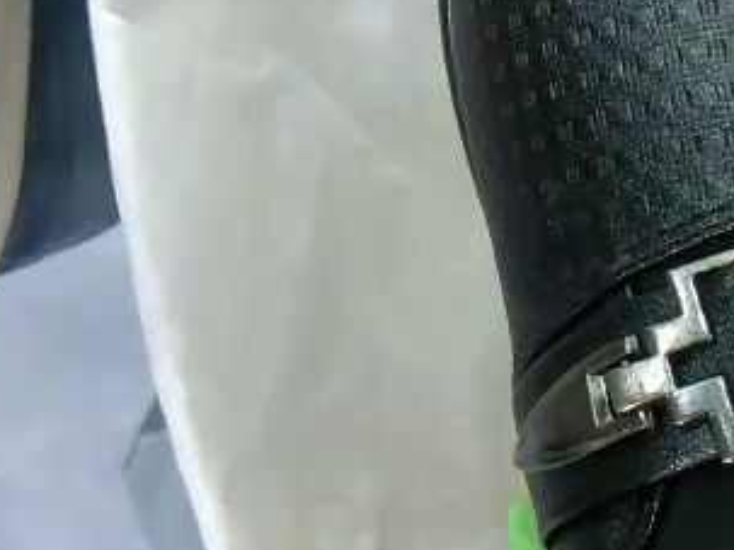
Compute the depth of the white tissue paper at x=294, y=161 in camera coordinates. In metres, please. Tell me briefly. The white tissue paper at x=294, y=161 has a depth from the camera of 0.241 m.
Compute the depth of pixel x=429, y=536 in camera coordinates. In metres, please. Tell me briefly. Pixel x=429, y=536 has a depth from the camera of 0.310 m.
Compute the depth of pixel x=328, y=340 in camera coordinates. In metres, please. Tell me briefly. Pixel x=328, y=340 has a depth from the camera of 0.262 m.
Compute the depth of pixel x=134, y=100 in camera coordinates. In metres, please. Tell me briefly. Pixel x=134, y=100 has a depth from the camera of 0.176 m.
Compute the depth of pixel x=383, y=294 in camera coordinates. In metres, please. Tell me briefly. Pixel x=383, y=294 has a depth from the camera of 0.299 m.
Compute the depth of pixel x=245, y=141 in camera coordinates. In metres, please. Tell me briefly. Pixel x=245, y=141 has a depth from the camera of 0.216 m.
